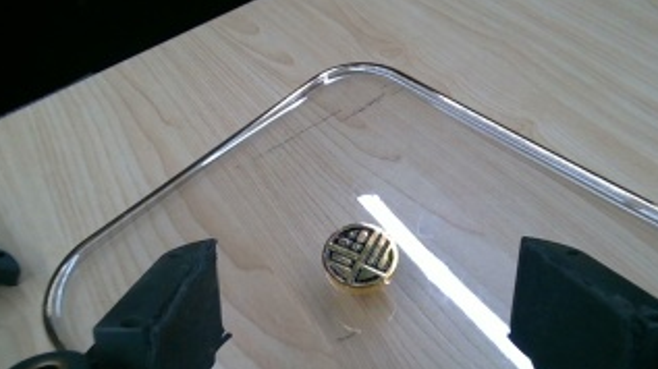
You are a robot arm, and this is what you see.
Can I get the width of the round gold token? Report lengths in cm. Answer: 3.2
